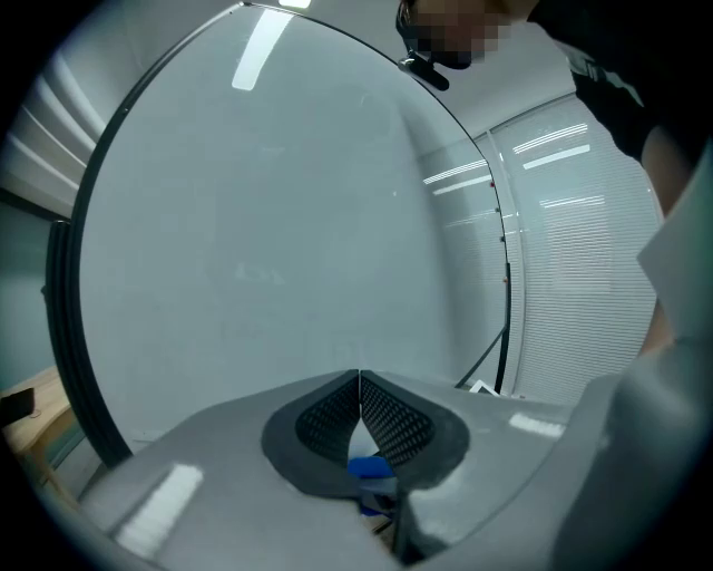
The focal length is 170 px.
In this picture, how far from the camera is the spot at pixel <359, 375>?
about 9.5 centimeters
Estimate depth: the spot at pixel <495, 338>.
about 54.8 centimeters
Along the viewing direction, how far away is the spot at pixel <368, 127>?
about 20.3 centimeters
Quick check: how far is the spot at pixel <370, 406> from the spot at pixel <495, 338>?
about 72.3 centimeters
Q: distance between the spot at pixel <398, 385> and the spot at pixel <496, 214>?
about 86.1 centimeters
Which of the spot at pixel <496, 214> and the spot at pixel <370, 406> is at the front, depth-wise?
the spot at pixel <370, 406>
Determine the distance from the spot at pixel <359, 375> to the spot at pixel <505, 369>.
about 112.3 centimeters
